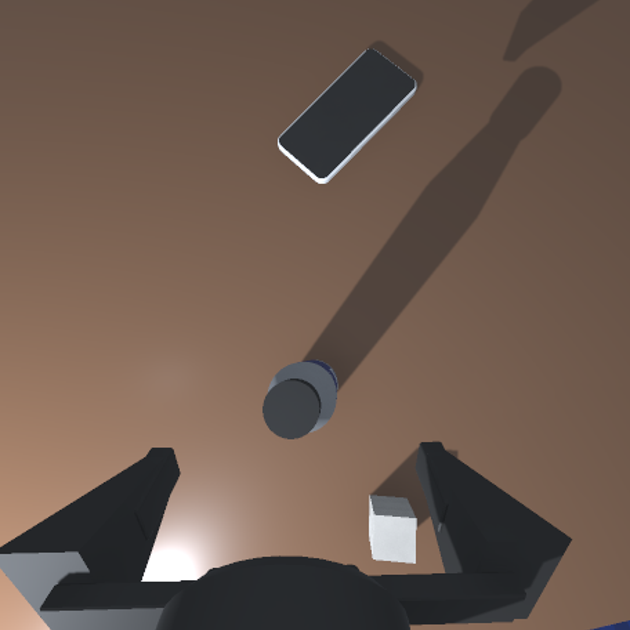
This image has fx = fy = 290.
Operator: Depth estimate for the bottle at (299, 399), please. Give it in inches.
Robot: 5.9
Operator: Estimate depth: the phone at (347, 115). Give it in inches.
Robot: 12.7
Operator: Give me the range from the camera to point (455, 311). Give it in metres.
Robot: 0.290
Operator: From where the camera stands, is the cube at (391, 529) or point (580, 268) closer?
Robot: cube at (391, 529)
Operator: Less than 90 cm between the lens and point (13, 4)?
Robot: Yes.
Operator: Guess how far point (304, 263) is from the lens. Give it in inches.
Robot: 12.2
